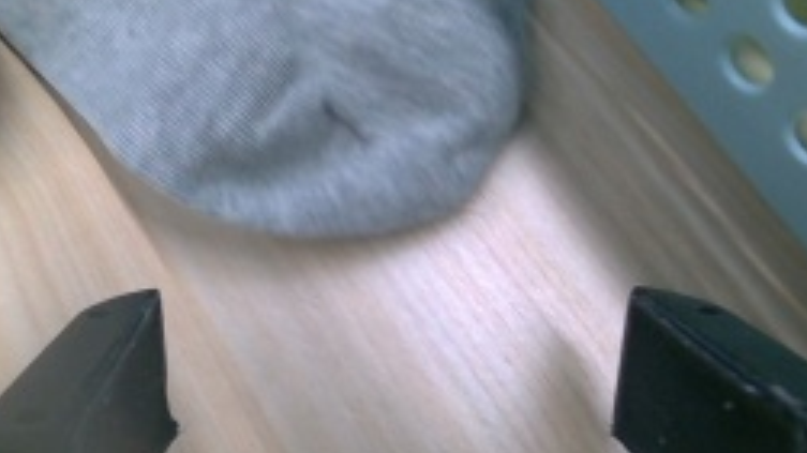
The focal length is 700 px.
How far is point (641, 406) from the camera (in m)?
0.09
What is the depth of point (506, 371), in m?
0.12
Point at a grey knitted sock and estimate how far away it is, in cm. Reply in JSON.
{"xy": [278, 43], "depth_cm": 11.5}
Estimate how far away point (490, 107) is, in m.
0.12
